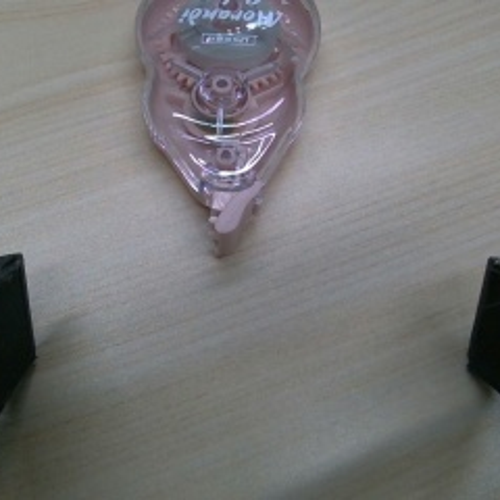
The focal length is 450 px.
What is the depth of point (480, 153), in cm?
12.1
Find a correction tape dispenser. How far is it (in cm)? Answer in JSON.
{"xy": [228, 48], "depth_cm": 12.0}
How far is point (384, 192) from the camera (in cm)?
11.6
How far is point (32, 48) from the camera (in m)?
0.139
